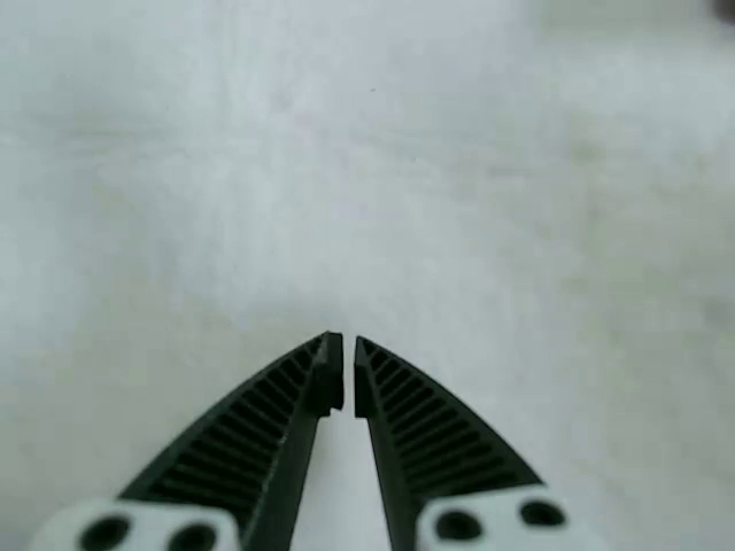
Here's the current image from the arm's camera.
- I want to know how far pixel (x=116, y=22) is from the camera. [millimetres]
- Roughly 192 mm.
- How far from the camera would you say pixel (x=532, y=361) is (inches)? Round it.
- It's roughly 6 in from the lens.
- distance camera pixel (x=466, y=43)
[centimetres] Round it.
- That's 18 cm.
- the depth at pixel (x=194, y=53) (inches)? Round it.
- Roughly 7 in.
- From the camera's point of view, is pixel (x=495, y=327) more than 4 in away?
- yes
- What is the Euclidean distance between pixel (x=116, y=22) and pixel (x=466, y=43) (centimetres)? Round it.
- Estimated: 13 cm.
